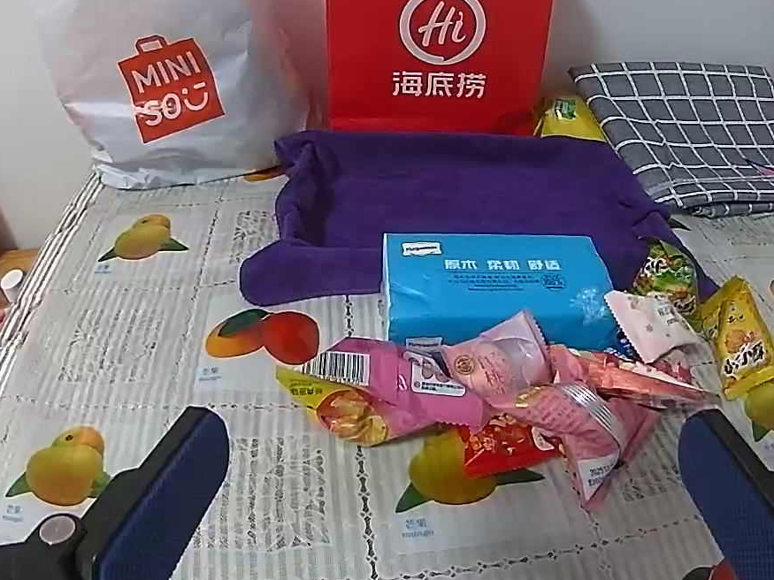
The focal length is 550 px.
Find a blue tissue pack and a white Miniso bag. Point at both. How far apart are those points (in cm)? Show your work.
Blue tissue pack: at (494, 285), depth ≈ 34.6 cm
White Miniso bag: at (153, 34), depth ≈ 40.4 cm
Gap in the image plane ≈ 36.5 cm
Depth gap = 40.4 − 34.6 = 5.8 cm
Distance = √(gap in the image plane² + depth gap²) = √(36.5² + 5.8²) = 37.0 cm
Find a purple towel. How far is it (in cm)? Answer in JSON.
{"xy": [453, 184], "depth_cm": 54.8}
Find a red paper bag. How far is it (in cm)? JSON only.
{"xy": [440, 17], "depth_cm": 49.2}
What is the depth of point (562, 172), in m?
0.582
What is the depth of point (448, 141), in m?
0.569
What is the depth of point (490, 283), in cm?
34.7
